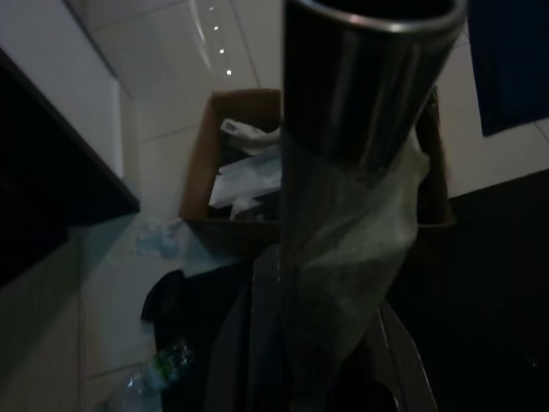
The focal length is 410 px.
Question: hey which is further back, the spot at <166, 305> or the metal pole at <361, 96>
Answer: The spot at <166, 305>, it's more distant.

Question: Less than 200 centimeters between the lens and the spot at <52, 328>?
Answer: Yes

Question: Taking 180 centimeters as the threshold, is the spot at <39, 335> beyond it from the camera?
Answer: No

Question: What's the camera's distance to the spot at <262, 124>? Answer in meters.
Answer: The camera is 0.846 meters from the spot at <262, 124>.

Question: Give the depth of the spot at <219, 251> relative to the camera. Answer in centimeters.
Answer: I'd estimate 82.7 centimeters.

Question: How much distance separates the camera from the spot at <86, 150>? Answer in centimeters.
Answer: Close to 78.4 centimeters.

